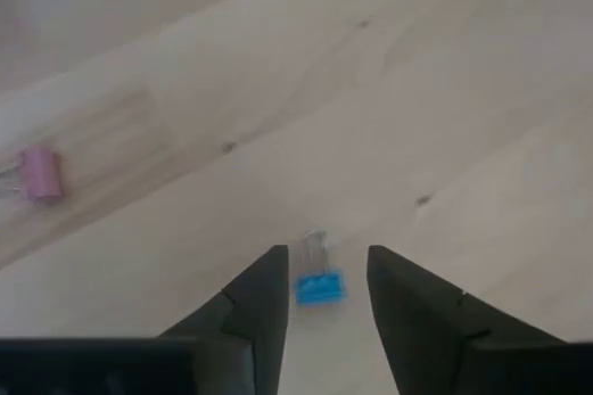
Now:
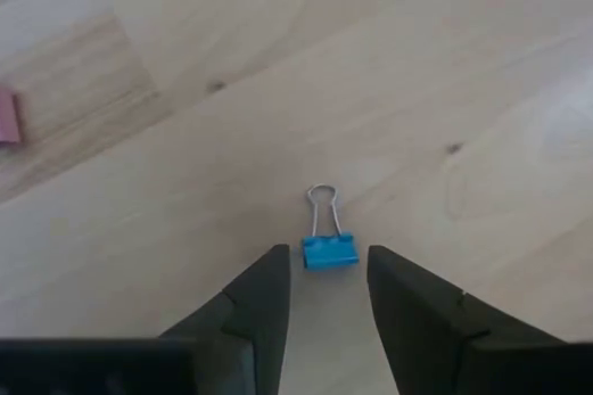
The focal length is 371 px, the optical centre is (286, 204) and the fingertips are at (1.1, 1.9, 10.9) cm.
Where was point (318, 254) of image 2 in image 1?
[311, 291]
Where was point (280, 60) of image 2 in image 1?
[283, 125]
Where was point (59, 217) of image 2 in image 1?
[91, 259]
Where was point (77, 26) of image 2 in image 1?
[112, 96]
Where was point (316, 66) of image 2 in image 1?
[314, 130]
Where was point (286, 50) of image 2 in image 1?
[288, 116]
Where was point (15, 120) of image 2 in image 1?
[56, 176]
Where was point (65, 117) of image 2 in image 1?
[98, 173]
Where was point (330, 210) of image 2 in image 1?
[322, 252]
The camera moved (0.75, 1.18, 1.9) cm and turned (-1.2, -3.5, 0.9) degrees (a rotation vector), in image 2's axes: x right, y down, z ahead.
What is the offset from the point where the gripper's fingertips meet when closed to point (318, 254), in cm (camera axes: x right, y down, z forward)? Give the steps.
In image 1: (311, 291)
Lens distortion: small
Corrected for the turn = (311, 291) rotated by (1.2, 3.5, -0.9) degrees = (335, 283)
Disparity in y = 283 - 254 = 29 px
Pixels from centre = 283 - 204 = 79 px
Depth = (focal length × move down - pixels from centre × move ahead) / disparity = (371 × 1.18 - 79 × 1.9) / 29 = (437.78 - 150.1) / 29 = 287.68 / 29 = 9.9 cm
Right of the camera = (x - centre x) × depth / focal length = (318 - 286) × 9.9 / 371 = 0.9 cm
Down from the camera = (y - centre y) × depth / focal length = (254 - 204) × 9.9 / 371 = 1.3 cm
Offset = (right, down, depth) - fingertips = (0.9, 1.3, 9.9) - (1.1, 1.9, 10.9) = (-0.2, -0.6, -1.0) cm
Would closing now pinch that exact spot? yes
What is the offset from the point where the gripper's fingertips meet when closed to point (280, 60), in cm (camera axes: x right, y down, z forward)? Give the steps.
In image 1: (283, 125)
Lens distortion: small
Corrected for the turn = (283, 125) rotated by (1.2, 3.5, -0.9) degrees = (304, 117)
Disparity in y = 117 - 60 = 57 px
Pixels from centre = 117 - 204 = -87 px
Depth = (focal length × move down - pixels from centre × move ahead) / disparity = (371 × 1.18 - (-87) × 1.9) / 57 = (437.78 - (-165.3)) / 57 = 603.08 / 57 = 10.6 cm
Right of the camera = (x - centre x) × depth / focal length = (280 - 286) × 10.6 / 371 = -0.2 cm
Down from the camera = (y - centre y) × depth / focal length = (60 - 204) × 10.6 / 371 = -4.1 cm
Offset = (right, down, depth) - fingertips = (-0.2, -4.1, 10.6) - (1.1, 1.9, 10.9) = (-1.3, -6.0, -0.3) cm
Would closing now pinch that exact spot? no
